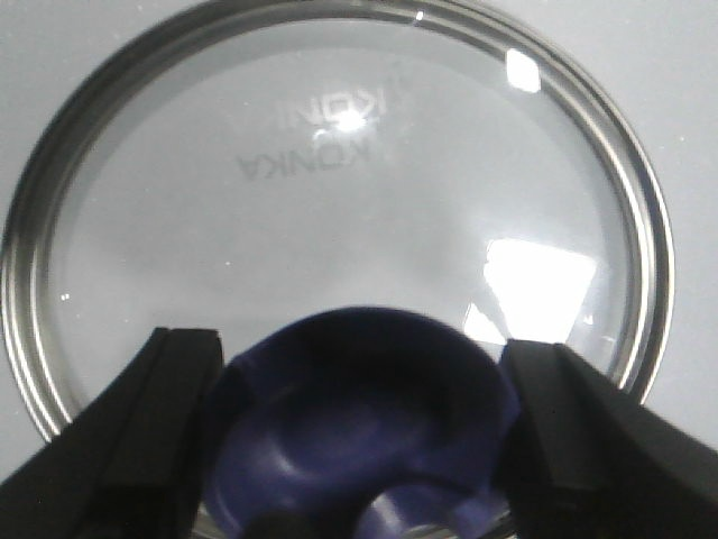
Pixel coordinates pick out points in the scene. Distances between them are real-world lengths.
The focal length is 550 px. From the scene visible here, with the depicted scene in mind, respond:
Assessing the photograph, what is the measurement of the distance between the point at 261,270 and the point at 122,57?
0.207 feet

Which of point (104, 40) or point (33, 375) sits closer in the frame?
point (104, 40)

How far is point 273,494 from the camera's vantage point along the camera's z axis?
0.095 metres

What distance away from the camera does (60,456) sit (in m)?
0.073

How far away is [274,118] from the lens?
0.462 feet

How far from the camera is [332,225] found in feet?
0.492

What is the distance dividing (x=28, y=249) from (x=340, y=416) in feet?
0.336

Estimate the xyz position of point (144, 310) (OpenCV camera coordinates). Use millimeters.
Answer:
(-61, 19, 156)

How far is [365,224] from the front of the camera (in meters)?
0.150

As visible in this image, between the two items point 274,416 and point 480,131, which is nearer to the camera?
point 274,416

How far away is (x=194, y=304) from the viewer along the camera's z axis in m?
0.156

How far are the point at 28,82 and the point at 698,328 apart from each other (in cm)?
19.5

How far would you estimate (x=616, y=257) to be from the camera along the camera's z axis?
0.510 feet

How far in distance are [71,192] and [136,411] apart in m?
0.083

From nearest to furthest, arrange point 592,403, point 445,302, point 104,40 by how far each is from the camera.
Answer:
point 592,403, point 104,40, point 445,302

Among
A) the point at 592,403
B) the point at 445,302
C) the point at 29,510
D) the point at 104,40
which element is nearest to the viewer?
the point at 29,510

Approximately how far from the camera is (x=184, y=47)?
0.438 feet

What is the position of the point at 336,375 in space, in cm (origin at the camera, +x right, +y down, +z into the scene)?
(-0.4, 2.2, 9.4)

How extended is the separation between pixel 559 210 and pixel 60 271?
0.450 feet

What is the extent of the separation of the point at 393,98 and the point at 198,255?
6.7cm

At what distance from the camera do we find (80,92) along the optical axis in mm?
133

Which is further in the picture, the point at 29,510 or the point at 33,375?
the point at 33,375

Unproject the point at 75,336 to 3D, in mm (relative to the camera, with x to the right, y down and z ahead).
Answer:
(-80, 26, 157)
